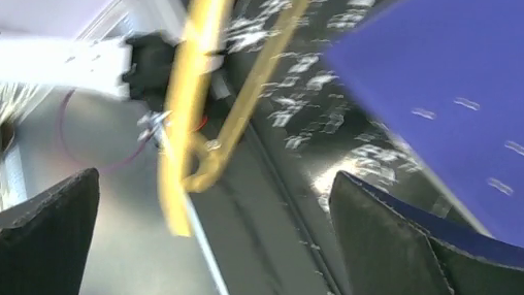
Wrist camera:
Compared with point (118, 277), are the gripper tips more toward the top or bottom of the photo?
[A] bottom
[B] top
[B] top
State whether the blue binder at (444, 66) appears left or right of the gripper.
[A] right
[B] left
[A] right
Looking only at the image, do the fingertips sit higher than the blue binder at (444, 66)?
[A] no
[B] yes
[A] no
